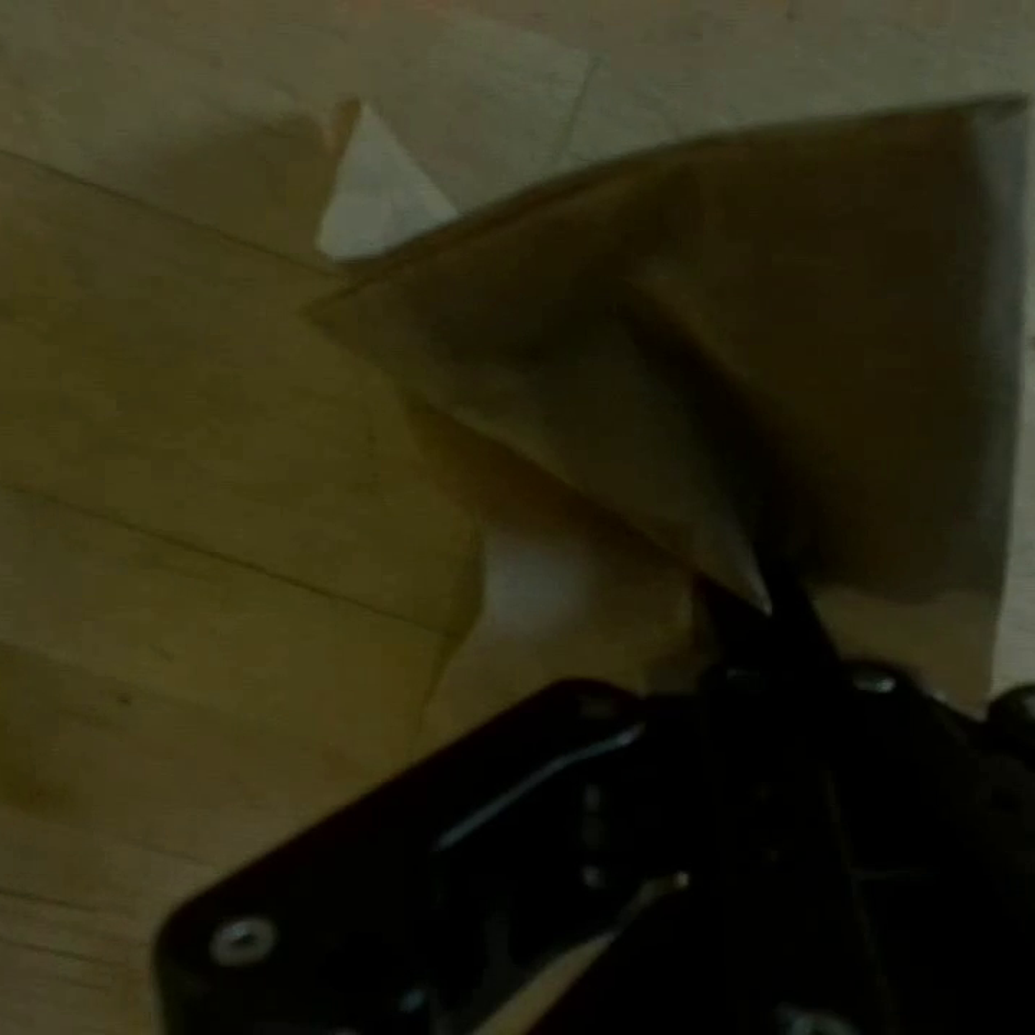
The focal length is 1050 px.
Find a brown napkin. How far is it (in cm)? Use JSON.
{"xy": [705, 335], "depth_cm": 14.9}
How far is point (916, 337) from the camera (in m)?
0.145
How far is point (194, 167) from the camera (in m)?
0.162
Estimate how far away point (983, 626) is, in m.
0.175
